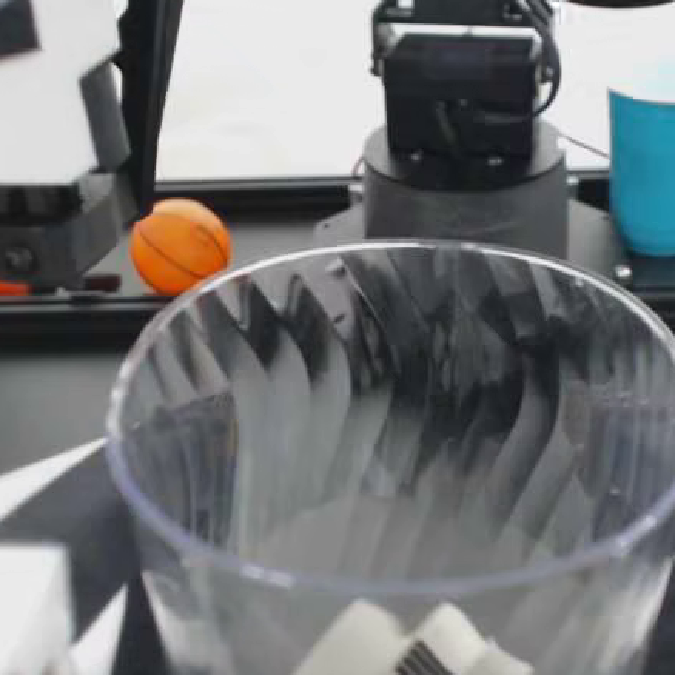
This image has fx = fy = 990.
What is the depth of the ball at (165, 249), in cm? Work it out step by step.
Actual span ≈ 6.0 cm
Endpoints: (136, 266), (220, 219)
Apparent span = sqrt((220 - 136)^2 + (266 - 219)^2) = 96 px
Depth = focal length * actual span / apparent span = 990 * 6.0 / 96 = 61.9 cm
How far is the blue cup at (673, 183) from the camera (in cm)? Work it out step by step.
Actual span ≈ 12.3 cm
Endpoints: (672, 65), (674, 255)
Apparent span = sqrt((674 - 672)^2 + (255 - 65)^2) = 190 px
Depth = focal length * actual span / apparent span = 990 * 12.3 / 190 = 64.1 cm
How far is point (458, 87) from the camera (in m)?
0.535
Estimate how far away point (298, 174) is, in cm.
78.4
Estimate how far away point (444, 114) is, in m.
0.552
